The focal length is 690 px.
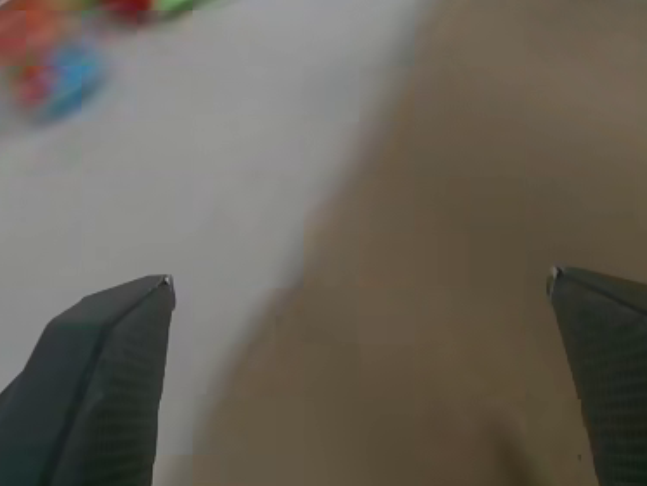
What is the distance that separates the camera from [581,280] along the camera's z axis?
95 millimetres

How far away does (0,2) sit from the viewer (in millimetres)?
381

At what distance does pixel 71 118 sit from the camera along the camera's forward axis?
0.425 metres

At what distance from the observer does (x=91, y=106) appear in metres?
0.426

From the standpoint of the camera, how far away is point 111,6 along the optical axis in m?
0.483
